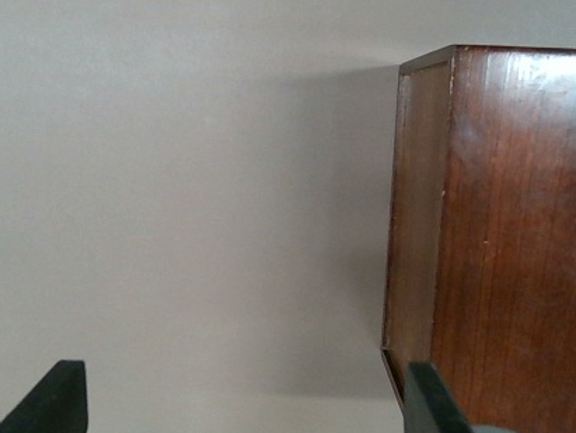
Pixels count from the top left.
What's the distance from my viewpoint to the box located at (569, 262)? (Unit: cm)
43.4 cm
Is the separation between the spot at (501, 227) and the camera under 70 cm? Answer yes or no.
yes
I want to know how far the spot at (341, 18) is from the camera. (Unit: cm)
59.8 cm
Could you tell me how far apart the spot at (327, 377) and the box located at (569, 262) really are? (Unit: cm)
34.3 cm
What depth would a depth sensor at the camera report for the spot at (327, 377)? (Unit: cm)
68.1 cm
How far away from the viewer does the spot at (515, 421) sit? (Unit: cm)
46.1 cm
